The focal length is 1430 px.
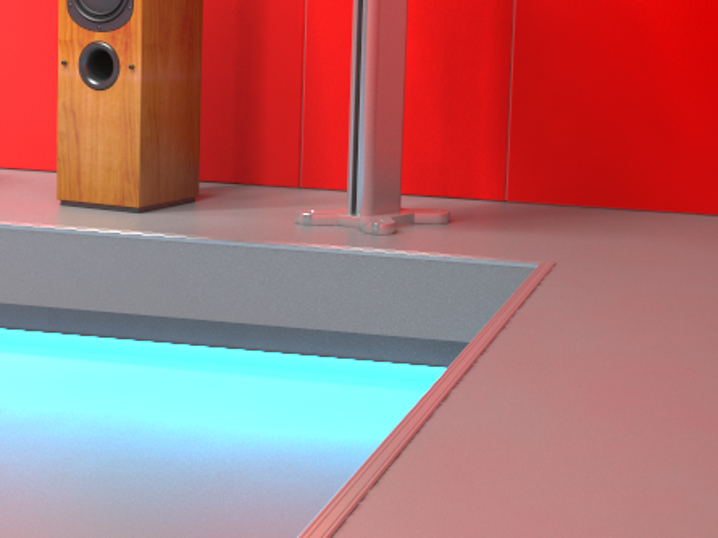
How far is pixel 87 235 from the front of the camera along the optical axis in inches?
108

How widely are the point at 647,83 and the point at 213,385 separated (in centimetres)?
123

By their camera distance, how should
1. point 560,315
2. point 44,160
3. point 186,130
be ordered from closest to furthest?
point 560,315, point 186,130, point 44,160

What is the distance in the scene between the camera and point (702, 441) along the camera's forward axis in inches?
59.1

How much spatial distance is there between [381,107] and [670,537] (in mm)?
1743

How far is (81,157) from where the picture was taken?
302cm

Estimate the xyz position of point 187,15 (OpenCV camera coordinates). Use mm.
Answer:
(-363, -539, 3053)

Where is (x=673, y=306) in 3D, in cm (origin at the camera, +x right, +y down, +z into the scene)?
(49, 6, 219)

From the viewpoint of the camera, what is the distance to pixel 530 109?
129 inches

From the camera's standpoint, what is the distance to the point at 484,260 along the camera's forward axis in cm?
254

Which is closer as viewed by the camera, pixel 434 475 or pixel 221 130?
pixel 434 475

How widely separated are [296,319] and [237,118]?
0.94m

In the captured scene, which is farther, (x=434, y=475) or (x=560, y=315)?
(x=560, y=315)

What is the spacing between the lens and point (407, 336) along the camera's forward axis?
8.55 feet

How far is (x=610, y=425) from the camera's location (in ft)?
5.10

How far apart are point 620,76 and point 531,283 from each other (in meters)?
1.03

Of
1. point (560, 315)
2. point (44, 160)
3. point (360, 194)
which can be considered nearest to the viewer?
point (560, 315)

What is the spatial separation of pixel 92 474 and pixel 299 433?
36cm

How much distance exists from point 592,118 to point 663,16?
0.92 ft

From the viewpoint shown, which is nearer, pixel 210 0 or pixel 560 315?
pixel 560 315

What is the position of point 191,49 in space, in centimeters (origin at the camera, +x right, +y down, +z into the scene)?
(-36, -47, 308)

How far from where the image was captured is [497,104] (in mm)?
3285

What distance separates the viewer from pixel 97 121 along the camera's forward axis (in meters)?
2.99
